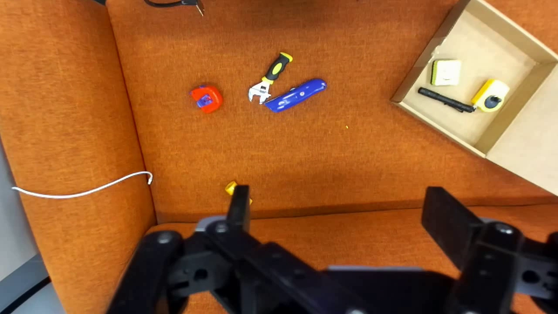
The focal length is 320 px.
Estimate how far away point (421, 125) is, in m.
0.738
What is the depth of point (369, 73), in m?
0.705
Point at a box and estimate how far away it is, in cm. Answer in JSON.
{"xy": [510, 135], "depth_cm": 68.7}
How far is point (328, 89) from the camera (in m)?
0.710
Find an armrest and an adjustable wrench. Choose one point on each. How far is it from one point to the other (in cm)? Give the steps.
Armrest: pixel (68, 134), depth ≈ 60.2 cm
Adjustable wrench: pixel (258, 90), depth ≈ 69.7 cm
Gap in the image plane ≈ 36.6 cm
Depth gap = 69.7 - 60.2 = 9.5 cm
Total distance = sqrt(gap in the image plane^2 + depth gap^2) = sqrt(36.6^2 + 9.5^2) = 37.8 cm
